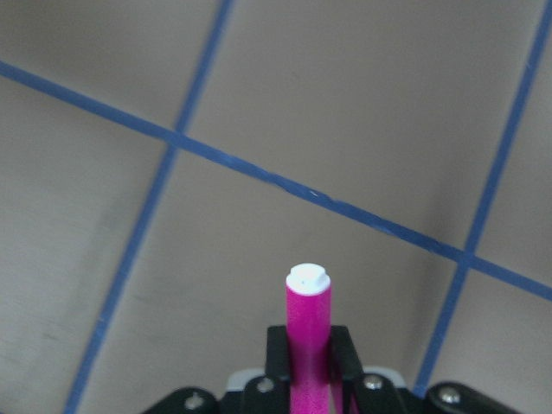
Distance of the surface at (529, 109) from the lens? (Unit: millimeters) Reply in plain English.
From where the picture was taken, the surface at (529, 109) is about 312 millimeters away.

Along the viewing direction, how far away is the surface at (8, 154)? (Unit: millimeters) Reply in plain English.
The surface at (8, 154) sits 297 millimeters from the camera.

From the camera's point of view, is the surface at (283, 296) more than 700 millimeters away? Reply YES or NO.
NO

